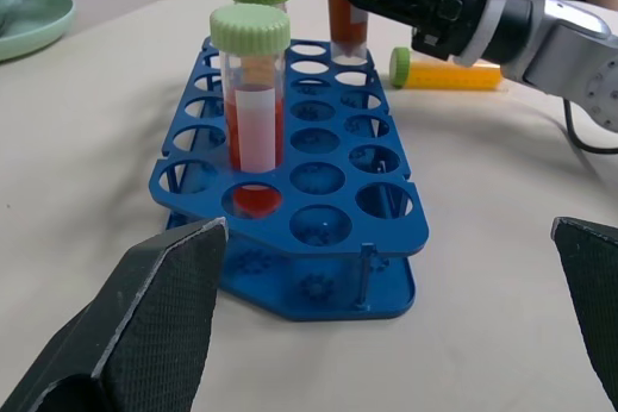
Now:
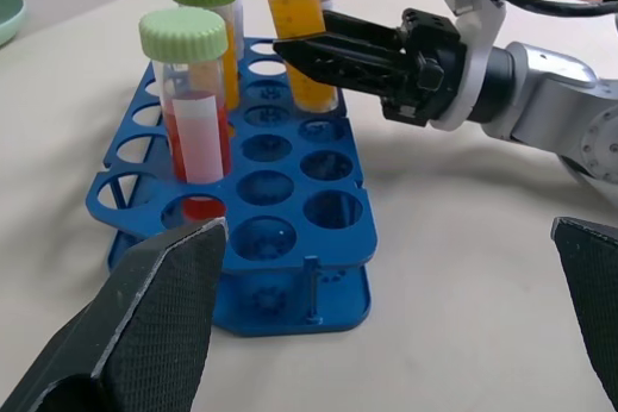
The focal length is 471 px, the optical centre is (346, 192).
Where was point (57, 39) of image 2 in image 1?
[103, 38]
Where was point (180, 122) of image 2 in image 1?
[240, 112]
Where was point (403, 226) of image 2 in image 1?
[444, 222]
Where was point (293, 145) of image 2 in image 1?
[341, 139]
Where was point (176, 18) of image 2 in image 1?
[243, 12]
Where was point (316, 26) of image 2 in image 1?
moved
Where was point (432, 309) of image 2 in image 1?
[476, 301]
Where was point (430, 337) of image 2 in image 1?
[475, 328]
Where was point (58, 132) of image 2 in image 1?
[109, 124]
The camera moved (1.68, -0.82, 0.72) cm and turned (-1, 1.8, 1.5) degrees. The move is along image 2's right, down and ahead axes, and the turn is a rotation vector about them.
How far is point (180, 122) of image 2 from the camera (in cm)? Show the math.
In image 1: (240, 112)
Lens distortion: small
Corrected for the turn = (240, 112) rotated by (1, -1.8, -1.5) degrees = (222, 106)
Disparity in x = 222 - 180 = 42 px
Pixels from centre = 222 - 346 = -124 px
Depth = (focal length * move right - pixels from centre * move ahead) / disparity = (471 * 1.68 - (-124) * 0.72) / 42 = (791.28 - (-89.28)) / 42 = 880.56 / 42 = 21.0 cm
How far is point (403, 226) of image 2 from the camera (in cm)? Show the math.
In image 1: (444, 222)
Lens distortion: small
Corrected for the turn = (444, 222) rotated by (1, -1.8, -1.5) degrees = (429, 211)
Disparity in x = 429 - 403 = 26 px
Pixels from centre = 429 - 346 = 83 px
Depth = (focal length * move right - pixels from centre * move ahead) / disparity = (471 * 1.68 - 83 * 0.72) / 26 = (791.28 - 59.76) / 26 = 731.52 / 26 = 28.1 cm
